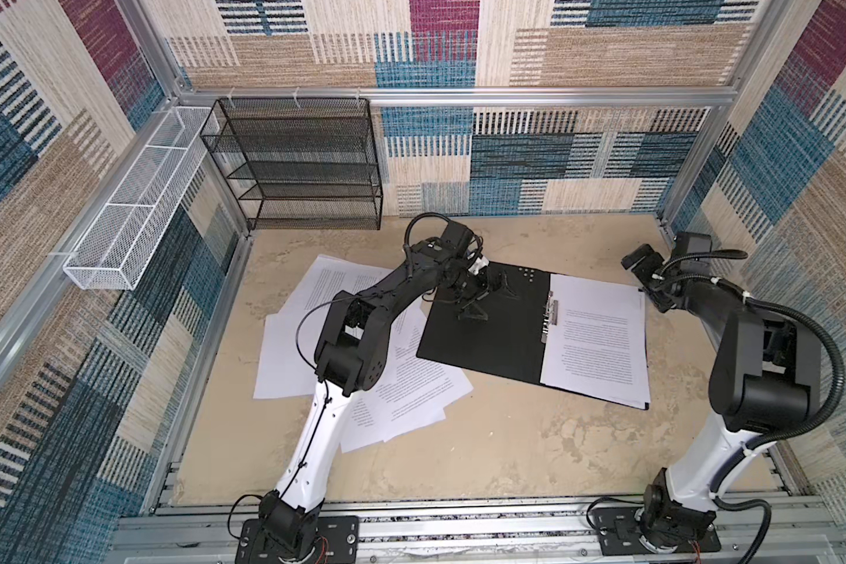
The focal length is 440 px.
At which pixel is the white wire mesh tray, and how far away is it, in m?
(183, 139), 0.916 m
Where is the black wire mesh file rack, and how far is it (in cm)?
(290, 162), 112.1 cm
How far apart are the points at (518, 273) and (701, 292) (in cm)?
48.0
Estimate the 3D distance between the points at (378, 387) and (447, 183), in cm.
56.7
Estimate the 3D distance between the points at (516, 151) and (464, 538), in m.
0.848
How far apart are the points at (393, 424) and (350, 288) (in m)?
0.355
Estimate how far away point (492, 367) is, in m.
0.949
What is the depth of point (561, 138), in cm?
109.5
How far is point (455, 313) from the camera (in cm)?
98.3
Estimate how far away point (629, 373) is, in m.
0.939
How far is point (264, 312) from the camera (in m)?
1.044
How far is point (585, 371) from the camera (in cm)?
94.0
